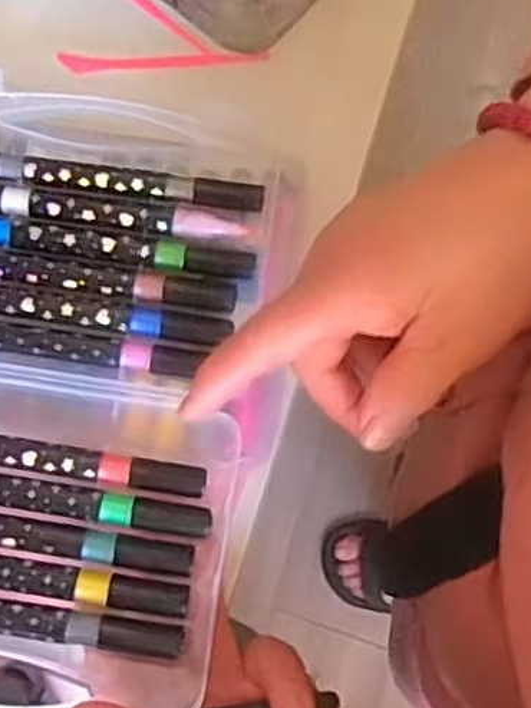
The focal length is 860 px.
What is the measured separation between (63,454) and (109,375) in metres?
0.036

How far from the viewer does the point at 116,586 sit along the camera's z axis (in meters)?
0.327

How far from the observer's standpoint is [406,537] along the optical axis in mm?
407

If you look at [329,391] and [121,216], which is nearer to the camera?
[329,391]

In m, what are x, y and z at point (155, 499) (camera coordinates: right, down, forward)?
(-0.044, 0.056, 0.339)

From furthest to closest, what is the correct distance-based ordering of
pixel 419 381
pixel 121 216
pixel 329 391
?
pixel 121 216, pixel 329 391, pixel 419 381

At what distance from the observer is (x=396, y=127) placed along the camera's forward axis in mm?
1206

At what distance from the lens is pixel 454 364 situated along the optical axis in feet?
0.906

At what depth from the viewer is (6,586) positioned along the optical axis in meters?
0.323

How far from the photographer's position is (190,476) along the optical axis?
13.42 inches

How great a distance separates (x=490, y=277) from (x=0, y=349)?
0.649ft

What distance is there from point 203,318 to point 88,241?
0.191ft

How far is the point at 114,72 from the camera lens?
16.68 inches

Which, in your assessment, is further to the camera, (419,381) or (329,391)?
(329,391)

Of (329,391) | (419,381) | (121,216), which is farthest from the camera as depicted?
(121,216)

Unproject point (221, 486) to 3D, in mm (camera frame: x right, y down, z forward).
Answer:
(-19, 54, 358)

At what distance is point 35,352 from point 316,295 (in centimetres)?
13.7

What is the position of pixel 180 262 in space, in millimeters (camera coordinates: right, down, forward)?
(-37, -39, 359)

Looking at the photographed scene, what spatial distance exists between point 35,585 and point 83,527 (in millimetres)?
27

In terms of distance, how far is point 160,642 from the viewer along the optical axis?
1.052ft

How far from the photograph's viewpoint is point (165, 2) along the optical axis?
1.407 feet
